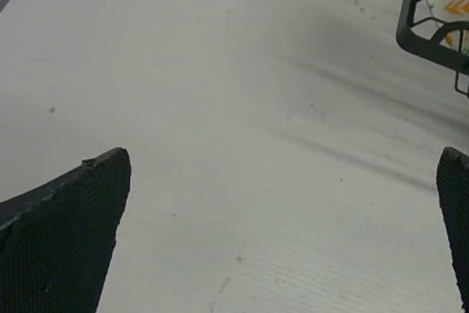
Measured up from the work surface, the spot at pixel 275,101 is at 0.0 cm.
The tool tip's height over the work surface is 27.0 cm.
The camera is 41.1 cm above the work surface.
